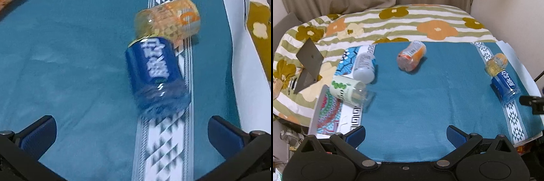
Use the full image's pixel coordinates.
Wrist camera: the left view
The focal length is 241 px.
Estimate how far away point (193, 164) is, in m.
0.262
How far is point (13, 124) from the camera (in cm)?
26.8
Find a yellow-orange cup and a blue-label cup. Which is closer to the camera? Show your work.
Yellow-orange cup: pixel (168, 21), depth ~ 30.8 cm
Blue-label cup: pixel (155, 71), depth ~ 26.0 cm
Compare the depths: 26.0 < 30.8
Answer: blue-label cup
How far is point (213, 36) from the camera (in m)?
0.371
